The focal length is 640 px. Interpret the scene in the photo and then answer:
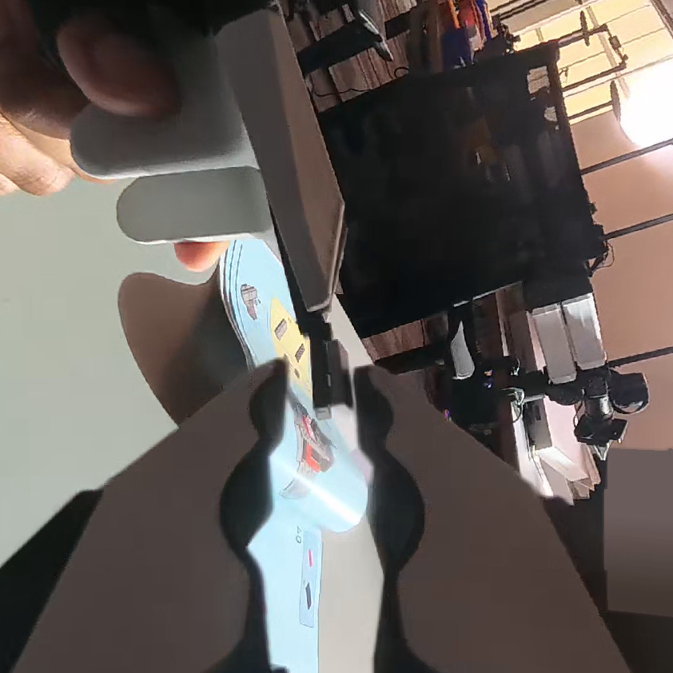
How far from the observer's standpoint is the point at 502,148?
1.39 m

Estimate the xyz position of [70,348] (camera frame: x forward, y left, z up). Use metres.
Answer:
(0.254, 0.105, -0.007)

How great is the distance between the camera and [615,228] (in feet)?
16.49

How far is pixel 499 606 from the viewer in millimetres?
74

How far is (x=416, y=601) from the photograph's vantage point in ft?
0.24

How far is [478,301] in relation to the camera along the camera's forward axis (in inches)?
63.90

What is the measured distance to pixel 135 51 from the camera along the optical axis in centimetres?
15.5

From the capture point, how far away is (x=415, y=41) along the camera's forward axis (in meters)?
2.98

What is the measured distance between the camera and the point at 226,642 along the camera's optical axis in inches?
2.68

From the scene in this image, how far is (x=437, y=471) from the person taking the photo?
0.324ft
